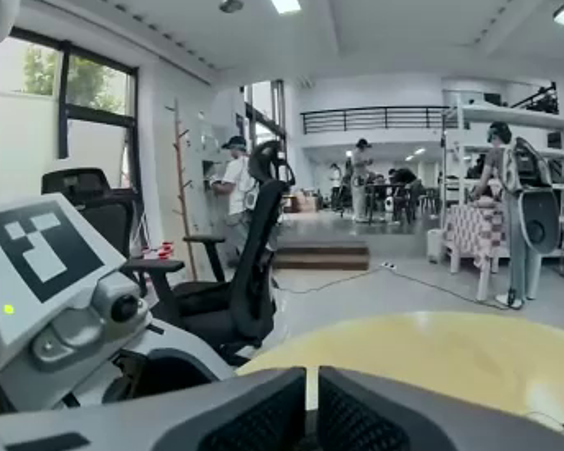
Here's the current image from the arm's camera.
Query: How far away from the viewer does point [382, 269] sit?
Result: From the look of it, point [382, 269] is 2.59 m from the camera.
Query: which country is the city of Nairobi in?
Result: Kenya
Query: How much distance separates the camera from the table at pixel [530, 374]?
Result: From the viewpoint of this photo, the table at pixel [530, 374] is 0.17 m away.
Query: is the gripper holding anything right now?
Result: No, nothing in it.
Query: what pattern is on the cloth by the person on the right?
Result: It has a checkered pattern in reddish and white.
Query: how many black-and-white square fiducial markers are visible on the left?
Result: There is one, on the tilted white panel.
